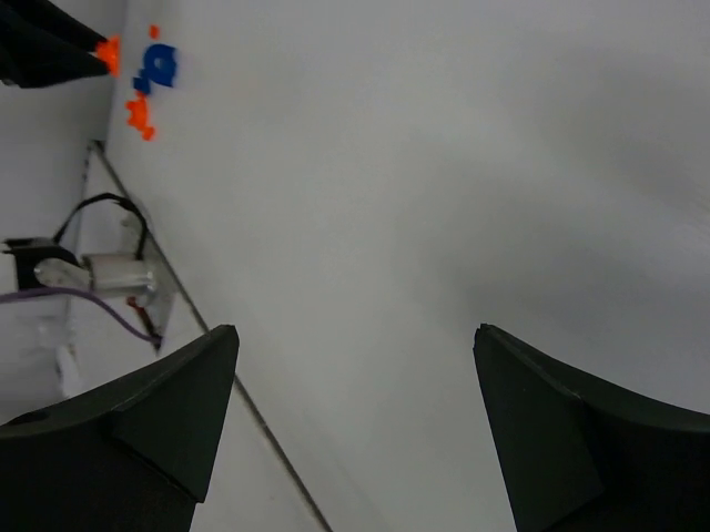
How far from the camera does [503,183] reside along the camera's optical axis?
0.862 feet

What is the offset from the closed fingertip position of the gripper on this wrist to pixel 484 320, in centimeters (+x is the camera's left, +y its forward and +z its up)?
(-8.0, 12.9, -1.0)

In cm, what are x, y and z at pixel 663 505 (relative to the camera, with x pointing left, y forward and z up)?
(-4.2, 6.1, -3.3)

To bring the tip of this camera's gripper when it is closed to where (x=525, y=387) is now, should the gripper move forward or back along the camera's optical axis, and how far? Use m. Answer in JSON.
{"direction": "back", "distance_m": 0.044}

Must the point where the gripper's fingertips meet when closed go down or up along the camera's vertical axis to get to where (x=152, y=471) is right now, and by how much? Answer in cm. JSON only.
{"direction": "down", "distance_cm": 1.9}

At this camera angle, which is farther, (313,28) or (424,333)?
(313,28)

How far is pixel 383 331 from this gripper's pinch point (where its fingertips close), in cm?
19.1

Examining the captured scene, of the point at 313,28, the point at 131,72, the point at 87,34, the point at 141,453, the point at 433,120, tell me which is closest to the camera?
the point at 141,453

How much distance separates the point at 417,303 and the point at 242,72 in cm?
31.1

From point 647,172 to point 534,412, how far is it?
170 mm

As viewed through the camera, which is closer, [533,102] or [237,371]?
[533,102]

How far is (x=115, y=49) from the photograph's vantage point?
48.4 centimetres

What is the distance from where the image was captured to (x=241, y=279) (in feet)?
1.552

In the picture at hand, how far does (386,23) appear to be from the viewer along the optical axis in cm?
31.5

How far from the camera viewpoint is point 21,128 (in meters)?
0.737

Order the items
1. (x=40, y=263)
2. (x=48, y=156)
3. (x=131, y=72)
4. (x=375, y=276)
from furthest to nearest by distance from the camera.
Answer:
(x=48, y=156), (x=131, y=72), (x=40, y=263), (x=375, y=276)

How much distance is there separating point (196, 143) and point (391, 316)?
35.0 centimetres

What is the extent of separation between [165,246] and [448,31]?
47.9cm

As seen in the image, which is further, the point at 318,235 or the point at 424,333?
the point at 318,235

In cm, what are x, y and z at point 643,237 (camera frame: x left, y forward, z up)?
(-13.9, 21.4, 1.7)

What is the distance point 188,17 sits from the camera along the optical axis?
1.709 ft

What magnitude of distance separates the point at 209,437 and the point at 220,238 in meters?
0.408

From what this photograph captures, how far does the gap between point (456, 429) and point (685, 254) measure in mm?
173

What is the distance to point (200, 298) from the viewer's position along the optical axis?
0.543 meters

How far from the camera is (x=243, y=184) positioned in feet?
1.506

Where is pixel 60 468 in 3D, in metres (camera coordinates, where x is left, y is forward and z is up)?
(0.043, 0.061, -0.028)

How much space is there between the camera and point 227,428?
0.507m
